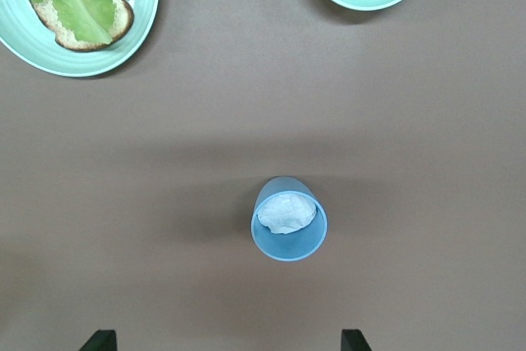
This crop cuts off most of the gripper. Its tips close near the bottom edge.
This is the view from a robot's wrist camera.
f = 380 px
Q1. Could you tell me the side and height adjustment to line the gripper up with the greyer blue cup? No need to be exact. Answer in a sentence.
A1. The planar move that aligns the end effector with the greyer blue cup is 5 cm to the right and 1 cm up.

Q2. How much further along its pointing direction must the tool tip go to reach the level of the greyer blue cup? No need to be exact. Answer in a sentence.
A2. Along the gripper's pointing direction, the greyer blue cup lies ahead of the fingertips by 29 cm.

